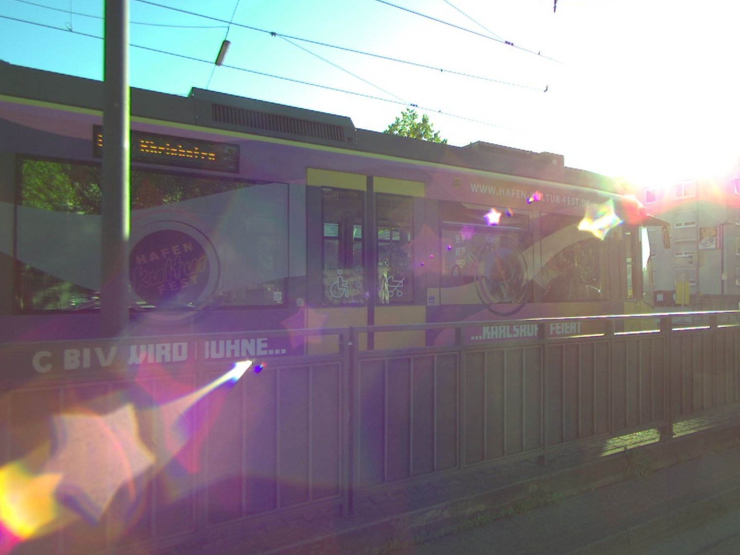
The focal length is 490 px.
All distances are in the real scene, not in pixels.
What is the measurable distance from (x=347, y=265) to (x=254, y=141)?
1581 millimetres

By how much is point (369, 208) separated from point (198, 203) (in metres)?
3.78

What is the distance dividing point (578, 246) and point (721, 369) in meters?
5.67

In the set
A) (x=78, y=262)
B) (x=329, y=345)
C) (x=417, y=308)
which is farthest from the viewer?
(x=417, y=308)

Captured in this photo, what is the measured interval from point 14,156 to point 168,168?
1.12 meters

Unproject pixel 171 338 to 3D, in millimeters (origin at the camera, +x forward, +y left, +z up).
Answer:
(4596, 1827, -540)

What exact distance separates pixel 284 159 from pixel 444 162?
2219 mm

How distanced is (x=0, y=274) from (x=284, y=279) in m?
2.33

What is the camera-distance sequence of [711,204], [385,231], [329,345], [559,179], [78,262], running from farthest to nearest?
[711,204] > [559,179] > [385,231] > [329,345] > [78,262]

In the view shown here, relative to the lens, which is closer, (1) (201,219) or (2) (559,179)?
(1) (201,219)

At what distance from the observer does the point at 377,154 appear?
572cm

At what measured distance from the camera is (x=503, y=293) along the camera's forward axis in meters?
6.61

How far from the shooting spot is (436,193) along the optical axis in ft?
19.9

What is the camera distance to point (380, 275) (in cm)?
577

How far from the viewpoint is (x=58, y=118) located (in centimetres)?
420

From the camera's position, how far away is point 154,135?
181 inches

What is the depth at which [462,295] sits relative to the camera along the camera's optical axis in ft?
20.4

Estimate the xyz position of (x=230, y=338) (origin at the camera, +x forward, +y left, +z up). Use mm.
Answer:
(4865, 1361, -576)

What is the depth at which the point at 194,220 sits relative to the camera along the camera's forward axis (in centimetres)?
471

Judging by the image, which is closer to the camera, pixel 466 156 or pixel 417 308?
pixel 417 308

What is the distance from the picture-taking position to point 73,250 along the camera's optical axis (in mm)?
4261

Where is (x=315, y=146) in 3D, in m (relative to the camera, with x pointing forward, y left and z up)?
(5.31, 0.59, 1.36)

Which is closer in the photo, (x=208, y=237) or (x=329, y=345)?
(x=208, y=237)
